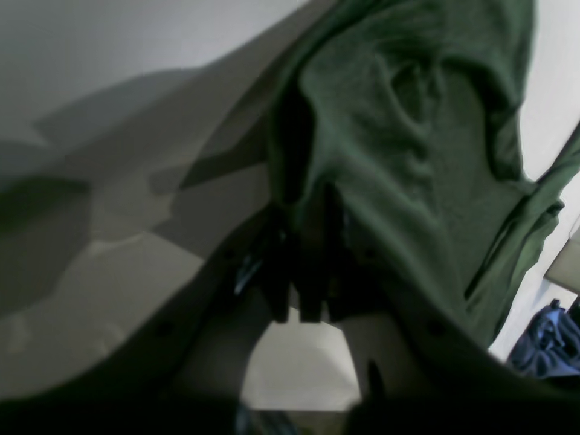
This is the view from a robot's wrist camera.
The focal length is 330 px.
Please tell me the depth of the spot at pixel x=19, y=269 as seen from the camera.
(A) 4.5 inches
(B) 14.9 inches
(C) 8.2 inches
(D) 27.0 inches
(A)
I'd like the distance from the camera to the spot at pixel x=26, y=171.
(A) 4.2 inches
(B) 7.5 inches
(A)
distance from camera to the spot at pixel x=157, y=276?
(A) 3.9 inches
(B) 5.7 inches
(B)
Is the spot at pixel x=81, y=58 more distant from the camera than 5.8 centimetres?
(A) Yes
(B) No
(A)
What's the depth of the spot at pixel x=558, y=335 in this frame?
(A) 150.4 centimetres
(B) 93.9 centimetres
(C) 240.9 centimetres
(B)
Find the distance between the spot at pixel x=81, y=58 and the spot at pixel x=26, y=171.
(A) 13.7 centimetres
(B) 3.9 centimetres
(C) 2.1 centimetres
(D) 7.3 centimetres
(B)
